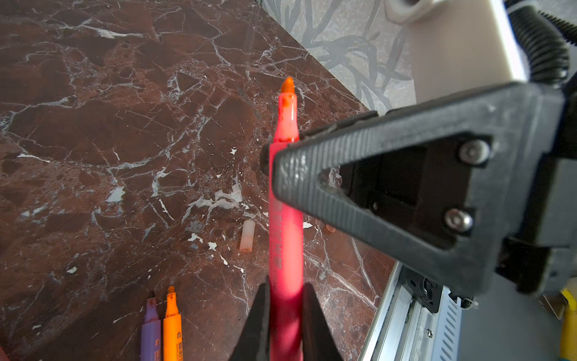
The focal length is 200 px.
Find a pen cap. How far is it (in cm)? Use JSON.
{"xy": [247, 235], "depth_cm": 26.1}
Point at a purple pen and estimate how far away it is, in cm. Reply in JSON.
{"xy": [150, 325], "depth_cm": 18.7}
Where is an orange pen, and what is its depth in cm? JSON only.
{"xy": [172, 319], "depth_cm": 19.4}
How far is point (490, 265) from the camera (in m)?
0.068
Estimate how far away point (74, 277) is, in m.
0.193
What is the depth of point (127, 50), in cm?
34.6
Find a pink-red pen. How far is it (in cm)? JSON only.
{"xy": [285, 219], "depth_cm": 8.2}
